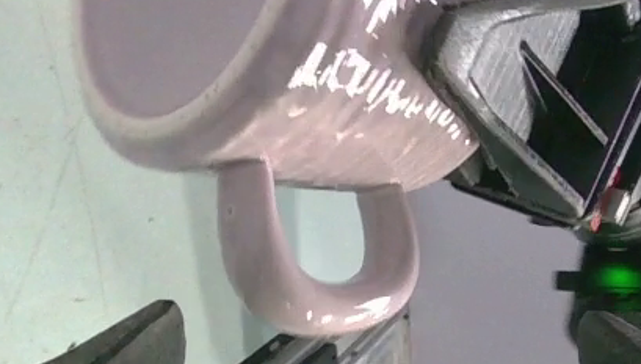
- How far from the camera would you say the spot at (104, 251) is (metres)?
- 0.438 m
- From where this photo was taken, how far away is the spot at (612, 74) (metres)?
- 0.200 m
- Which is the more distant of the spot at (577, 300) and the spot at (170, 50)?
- the spot at (577, 300)
